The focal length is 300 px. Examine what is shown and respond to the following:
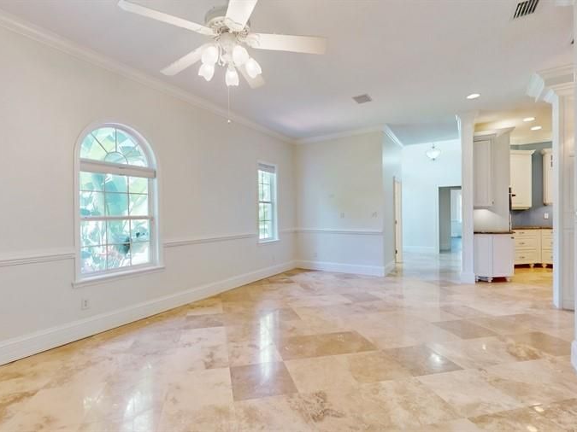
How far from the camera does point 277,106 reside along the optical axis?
461 cm

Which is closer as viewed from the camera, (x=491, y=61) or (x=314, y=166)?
(x=491, y=61)

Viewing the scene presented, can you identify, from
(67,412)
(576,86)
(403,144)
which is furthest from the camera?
(403,144)

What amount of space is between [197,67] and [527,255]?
7385 mm

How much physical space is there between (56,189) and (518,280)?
702cm

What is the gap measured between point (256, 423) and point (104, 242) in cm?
254

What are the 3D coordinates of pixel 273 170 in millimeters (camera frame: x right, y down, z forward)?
(-322, -935, 6187)

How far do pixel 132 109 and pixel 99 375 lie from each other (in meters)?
2.72

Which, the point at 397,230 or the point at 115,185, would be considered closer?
the point at 115,185

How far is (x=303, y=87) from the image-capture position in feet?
12.9

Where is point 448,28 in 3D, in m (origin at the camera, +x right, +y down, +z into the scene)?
(1.39, -1.65, 2.76)

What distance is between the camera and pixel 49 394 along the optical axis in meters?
1.98

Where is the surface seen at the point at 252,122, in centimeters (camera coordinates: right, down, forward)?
(-66, -166, 535)

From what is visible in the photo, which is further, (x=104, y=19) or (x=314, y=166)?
(x=314, y=166)

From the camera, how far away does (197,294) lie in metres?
4.22

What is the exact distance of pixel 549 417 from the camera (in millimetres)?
1886

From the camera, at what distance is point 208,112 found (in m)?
4.45

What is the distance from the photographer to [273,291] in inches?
188

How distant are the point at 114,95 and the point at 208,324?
2.72 m

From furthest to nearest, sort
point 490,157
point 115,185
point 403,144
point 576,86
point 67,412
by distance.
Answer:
point 403,144, point 490,157, point 115,185, point 576,86, point 67,412

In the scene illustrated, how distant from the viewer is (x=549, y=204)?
23.5ft

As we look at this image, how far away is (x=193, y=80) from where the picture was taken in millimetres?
3666

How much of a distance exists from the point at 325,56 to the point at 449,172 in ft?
23.4
